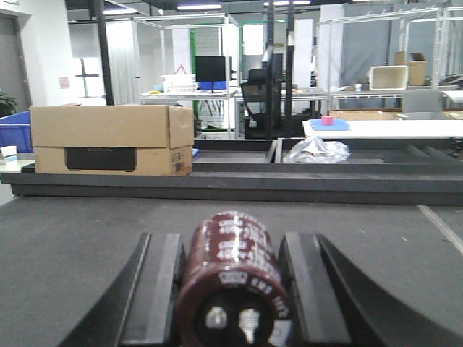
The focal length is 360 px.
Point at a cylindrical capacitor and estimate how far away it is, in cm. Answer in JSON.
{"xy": [231, 283], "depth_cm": 8.8}
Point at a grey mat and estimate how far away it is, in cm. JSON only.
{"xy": [73, 239], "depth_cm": 85.6}
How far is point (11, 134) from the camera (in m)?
1.640
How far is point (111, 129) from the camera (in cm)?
105.8
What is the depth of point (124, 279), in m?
0.088
